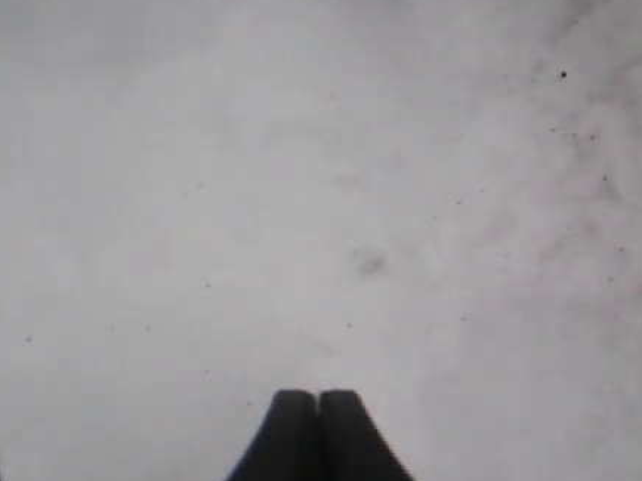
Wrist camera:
**Question:** Looking at this photo, what's the depth of the point at <96, 175>?
a: 124 mm b: 211 mm
**Answer:** b

**Question:** How far does the point at <43, 135> lie from the point of view of this shot?
a: 208 mm b: 148 mm
**Answer:** a

**Question:** Estimate depth: the point at <534, 429>.
a: 121 mm b: 32 mm c: 236 mm d: 62 mm
**Answer:** c

